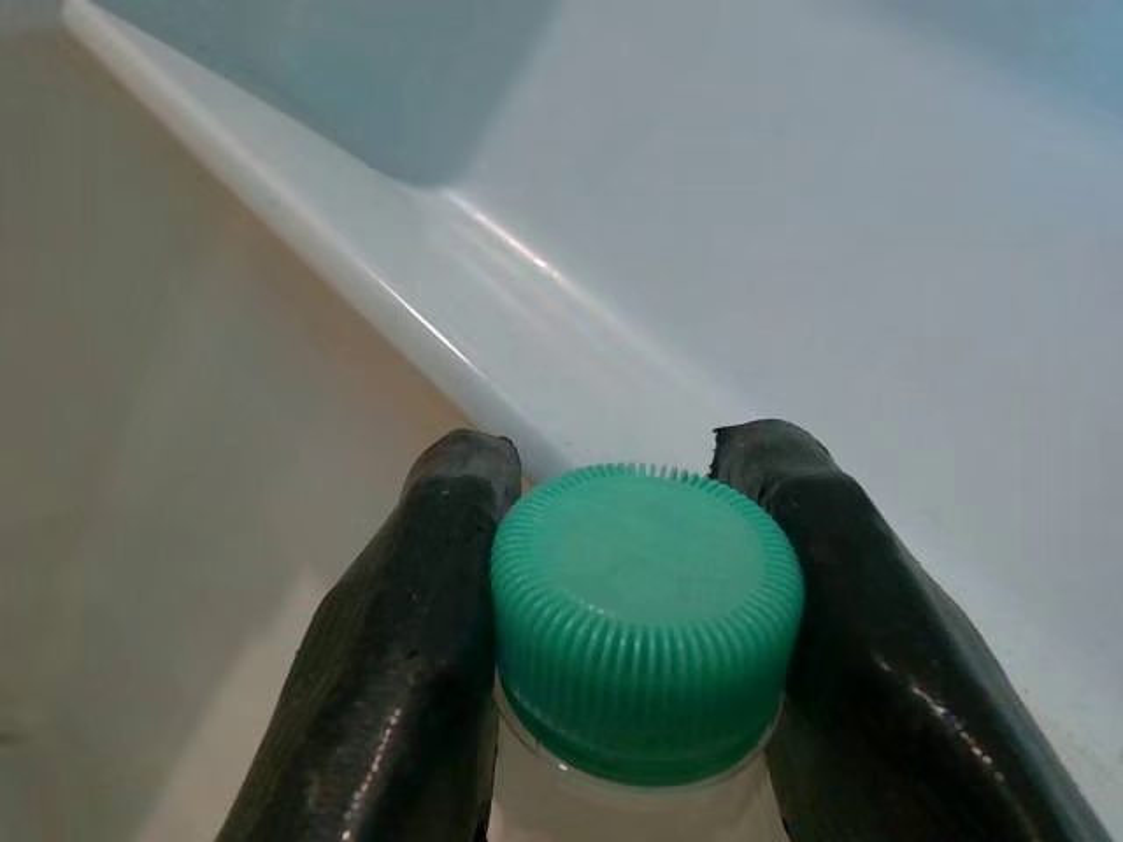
Find the true width of the green cap @ (x=650, y=586). 27 millimetres
